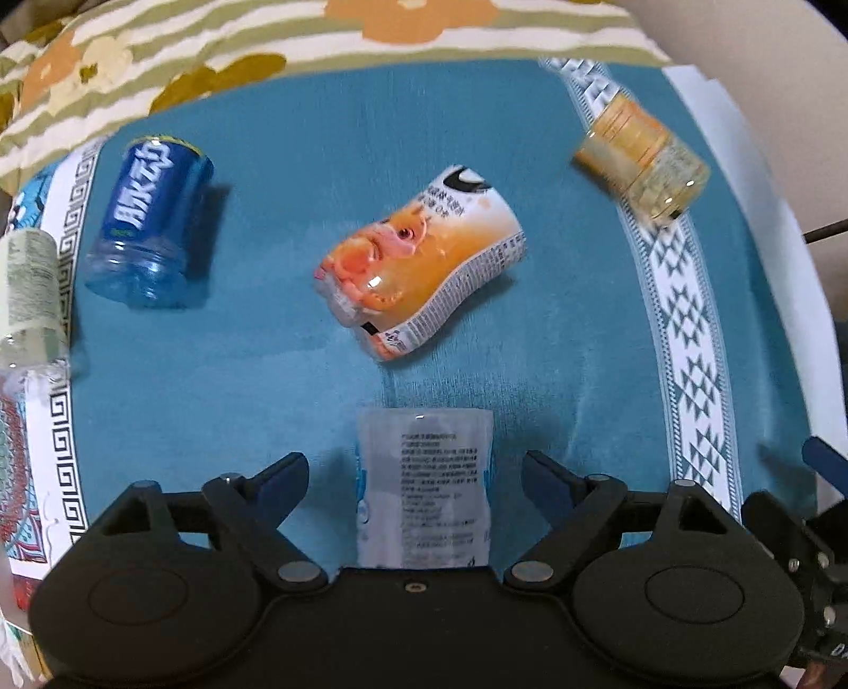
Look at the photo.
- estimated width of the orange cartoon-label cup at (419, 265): 0.049m
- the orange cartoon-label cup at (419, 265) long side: 0.087m
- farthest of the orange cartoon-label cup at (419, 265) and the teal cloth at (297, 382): The teal cloth
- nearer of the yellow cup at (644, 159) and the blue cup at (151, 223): The blue cup
